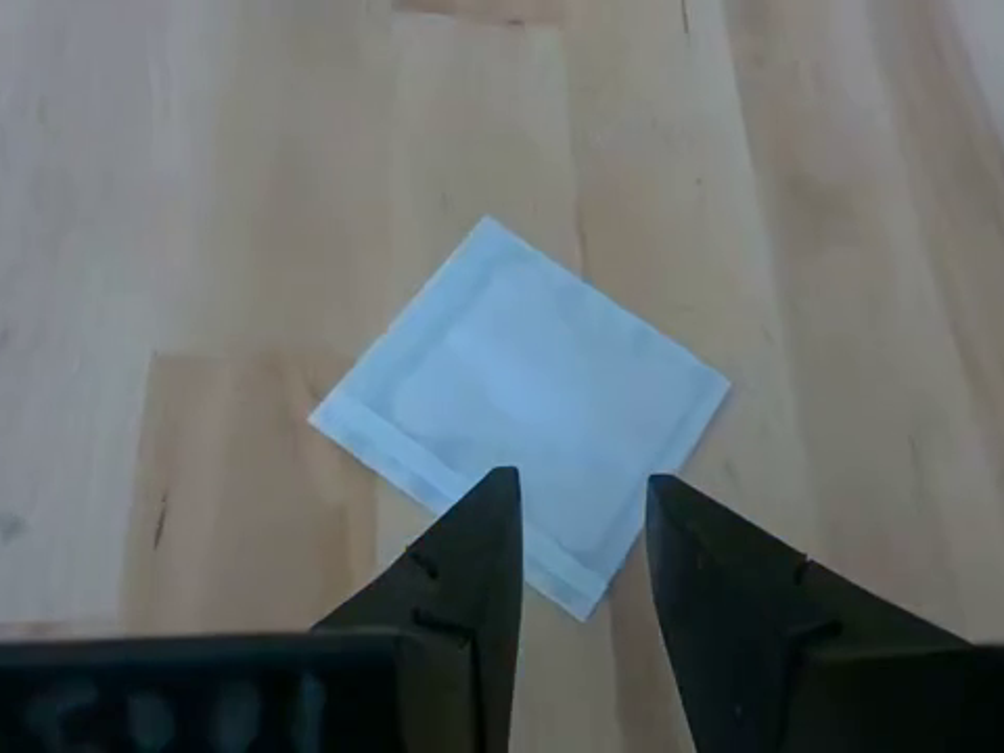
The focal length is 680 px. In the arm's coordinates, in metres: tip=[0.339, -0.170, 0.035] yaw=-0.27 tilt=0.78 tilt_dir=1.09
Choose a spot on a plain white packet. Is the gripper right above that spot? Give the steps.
Plain white packet: pixel (513, 375)
Spot straight below the gripper: (558, 530)
Error right in the picture ≈ -0.009 m
Error up in the picture ≈ 0.031 m
Picture right, in the arm's axes = (cos(yaw), sin(yaw)) = (cos(-0.27), sin(-0.27)) = (0.964, -0.267)
Picture up, in the arm's axes = (-sin(yaw), cos(yaw)) = (0.267, 0.964)
Move = error right · picture right + error up · picture up = -0.009 · (0.964, -0.267) + 0.031 · (0.267, 0.964) = (0.000, 0.032) m
New position = tip + move = (0.339, -0.170) + (0.000, 0.032) = (0.339, -0.138) m
Distance to move = √(0.000² + 0.032²) = 0.032 m
Lined up (within 0.02 m)? 0.032 ≥ 0.02, so no
